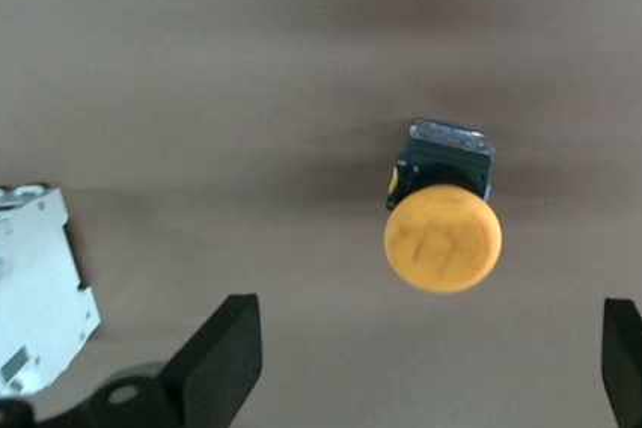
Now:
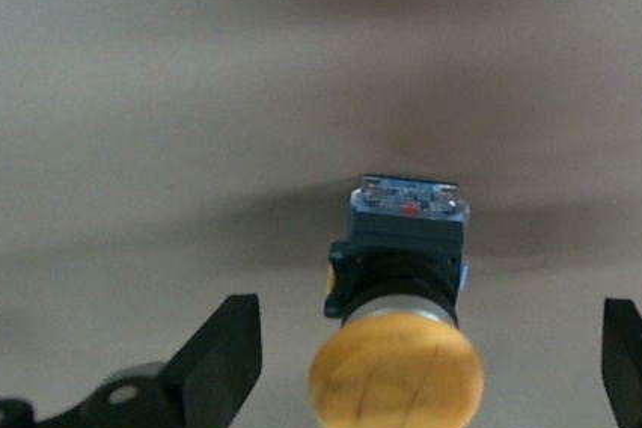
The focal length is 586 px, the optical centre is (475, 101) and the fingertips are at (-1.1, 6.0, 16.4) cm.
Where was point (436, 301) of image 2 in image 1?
[472, 192]
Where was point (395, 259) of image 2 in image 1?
[441, 170]
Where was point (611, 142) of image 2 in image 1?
[601, 120]
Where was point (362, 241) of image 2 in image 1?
[418, 157]
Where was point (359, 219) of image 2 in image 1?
[416, 143]
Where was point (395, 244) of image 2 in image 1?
[441, 161]
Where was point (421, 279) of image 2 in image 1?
[460, 182]
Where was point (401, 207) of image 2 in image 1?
[446, 140]
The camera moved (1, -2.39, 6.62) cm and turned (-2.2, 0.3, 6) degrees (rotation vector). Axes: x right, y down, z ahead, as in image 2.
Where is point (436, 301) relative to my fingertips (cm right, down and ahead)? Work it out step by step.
Match in image 1: (472, 192)
Lens distortion: small
Without the rotation = (472, 192) rotated by (2.2, -0.3, -6) degrees = (477, 169)
Parallax in y = 169 - 301 = -132 px
Pixels from centre = 169 - 101 = 68 px
Depth = (focal length · move down - pixels from centre · move ahead) / parallax = (586 · (-2.39) - 68 · 6.62) / (-132) = (-1400.54 - 450.16) / (-132) = -1850.7 / (-132) = 14.0 cm
Right of the camera = (x - centre x) · depth / focal length = (436 - 475) · 14.0 / 586 = -0.9 cm
Down from the camera = (y - centre y) · depth / focal length = (301 - 101) · 14.0 / 586 = 4.8 cm
From the fingertips = (right, down, depth) - fingertips = (-0.9, 4.8, 14.0) - (-1.1, 6.0, 16.4) = (0.2, -1.2, -2.4) cm
Is that point where the fingertips would close? maybe
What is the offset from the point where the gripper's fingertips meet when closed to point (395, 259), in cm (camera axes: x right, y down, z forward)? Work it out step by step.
Match in image 1: (441, 170)
Lens distortion: small
Without the rotation = (441, 170) rotated by (2.2, -0.3, -6) degrees = (444, 151)
Parallax in y = 151 - 259 = -108 px
Pixels from centre = 151 - 101 = 50 px
Depth = (focal length · move down - pixels from centre · move ahead) / parallax = (586 · (-2.39) - 50 · 6.62) / (-108) = (-1400.54 - 331) / (-108) = -1731.54 / (-108) = 16.0 cm
Right of the camera = (x - centre x) · depth / focal length = (395 - 475) · 16.0 / 586 = -2.2 cm
Down from the camera = (y - centre y) · depth / focal length = (259 - 101) · 16.0 / 586 = 4.3 cm
From the fingertips = (right, down, depth) - fingertips = (-2.2, 4.3, 16.0) - (-1.1, 6.0, 16.4) = (-1.1, -1.7, -0.4) cm
Is that point where the fingertips would close? maybe
